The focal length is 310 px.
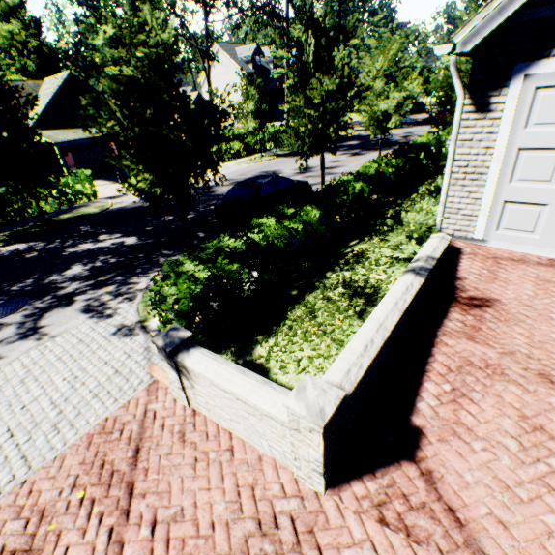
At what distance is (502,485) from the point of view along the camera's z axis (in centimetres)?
307

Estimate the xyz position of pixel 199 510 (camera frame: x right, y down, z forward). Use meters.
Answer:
(-0.90, 2.67, 3.57)

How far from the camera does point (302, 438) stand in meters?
3.18

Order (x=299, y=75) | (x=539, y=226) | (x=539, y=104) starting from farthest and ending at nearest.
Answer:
(x=299, y=75) → (x=539, y=226) → (x=539, y=104)

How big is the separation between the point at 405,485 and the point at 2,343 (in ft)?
28.8

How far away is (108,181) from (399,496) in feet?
90.0

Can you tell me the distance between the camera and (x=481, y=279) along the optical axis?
19.1 feet

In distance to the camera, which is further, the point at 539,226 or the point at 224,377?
the point at 539,226

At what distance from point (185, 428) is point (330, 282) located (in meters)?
4.30

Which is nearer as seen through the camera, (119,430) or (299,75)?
(119,430)

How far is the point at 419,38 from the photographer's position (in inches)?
2078

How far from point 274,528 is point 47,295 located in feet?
29.9

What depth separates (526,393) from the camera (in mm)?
3731

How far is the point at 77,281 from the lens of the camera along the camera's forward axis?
9574mm

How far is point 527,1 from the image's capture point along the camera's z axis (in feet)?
15.1

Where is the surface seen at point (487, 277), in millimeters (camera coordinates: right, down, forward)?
(3868, 2, 5831)

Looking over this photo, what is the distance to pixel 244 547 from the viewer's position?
316 cm

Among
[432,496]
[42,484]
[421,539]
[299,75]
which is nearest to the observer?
[421,539]

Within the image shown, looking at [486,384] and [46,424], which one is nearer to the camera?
[486,384]

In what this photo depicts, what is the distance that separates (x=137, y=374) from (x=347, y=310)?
14.0 ft

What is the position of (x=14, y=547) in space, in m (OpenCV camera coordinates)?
(-3.09, 3.17, 3.59)

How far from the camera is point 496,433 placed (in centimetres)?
346

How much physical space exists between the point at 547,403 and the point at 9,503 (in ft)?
22.5
